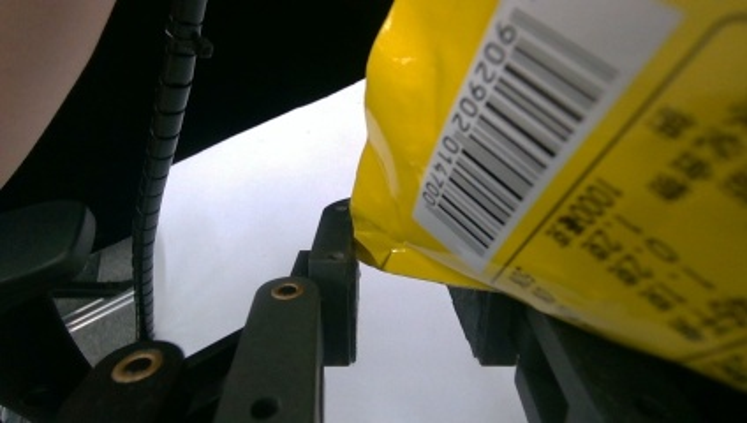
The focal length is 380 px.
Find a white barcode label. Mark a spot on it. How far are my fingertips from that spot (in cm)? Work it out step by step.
Where the fingertips would meet: at (403, 233), depth ≈ 11.2 cm
White barcode label: at (564, 51), depth ≈ 4.4 cm
Forward = object depth - fingertip depth = 4.4 - 11.2 = -6.8 cm
Right of the fingertips ≈ 1.3 cm
Down from the fingertips ≈ -2.5 cm
Straight-line distance = √(forward² + right² + down²) = √((-6.8)² + 1.3² + (-2.5)²) = 7.4 cm
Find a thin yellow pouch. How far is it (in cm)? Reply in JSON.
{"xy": [550, 184], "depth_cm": 5.1}
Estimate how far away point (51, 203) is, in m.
0.283
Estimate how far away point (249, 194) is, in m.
0.346
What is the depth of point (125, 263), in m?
1.234
